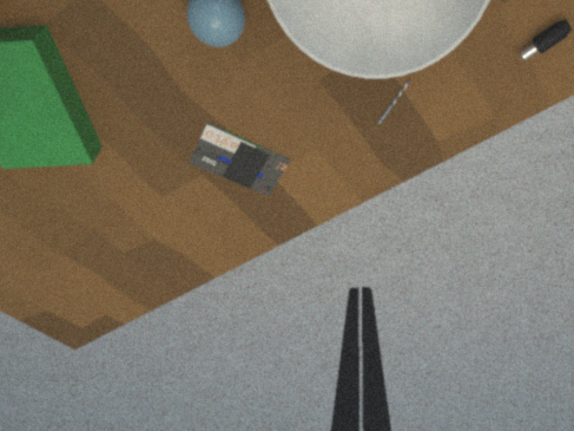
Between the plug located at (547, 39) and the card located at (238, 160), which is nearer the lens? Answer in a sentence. Of the card located at (238, 160) and the plug located at (547, 39), nearest the camera position is the plug.
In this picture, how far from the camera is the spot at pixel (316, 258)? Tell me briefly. The spot at pixel (316, 258) sits 6.2 ft from the camera.
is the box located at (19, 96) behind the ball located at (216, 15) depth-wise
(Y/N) Y
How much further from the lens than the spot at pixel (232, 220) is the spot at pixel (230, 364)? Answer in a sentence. The offset in depth of the spot at pixel (230, 364) relative to the spot at pixel (232, 220) is 6.1 ft.
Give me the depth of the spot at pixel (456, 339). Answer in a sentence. The camera sees the spot at pixel (456, 339) at a depth of 7.2 ft.
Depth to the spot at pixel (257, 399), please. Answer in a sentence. The estimated depth of the spot at pixel (257, 399) from the camera is 8.7 ft.
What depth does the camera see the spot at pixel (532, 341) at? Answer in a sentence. From the look of it, the spot at pixel (532, 341) is 7.2 ft from the camera.
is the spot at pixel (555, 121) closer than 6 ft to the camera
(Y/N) Y
